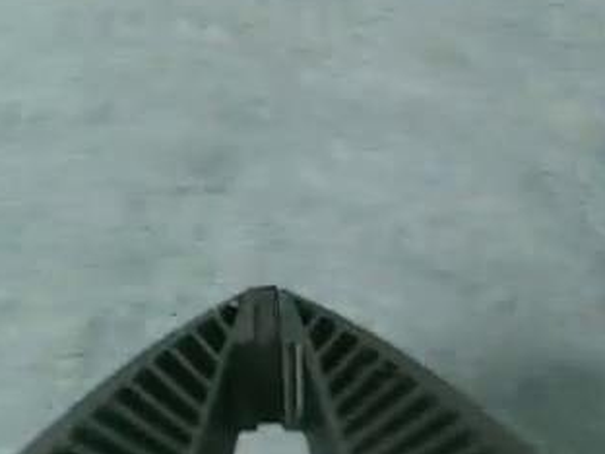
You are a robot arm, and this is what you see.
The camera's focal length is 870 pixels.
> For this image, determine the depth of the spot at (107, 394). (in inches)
Roughly 4 in
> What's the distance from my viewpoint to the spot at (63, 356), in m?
Roughly 0.25 m
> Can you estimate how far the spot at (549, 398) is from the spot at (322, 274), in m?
Roughly 0.07 m
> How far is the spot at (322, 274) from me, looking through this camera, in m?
Roughly 0.26 m
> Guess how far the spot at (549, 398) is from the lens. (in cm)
Roughly 23 cm
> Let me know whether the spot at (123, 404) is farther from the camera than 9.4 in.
No
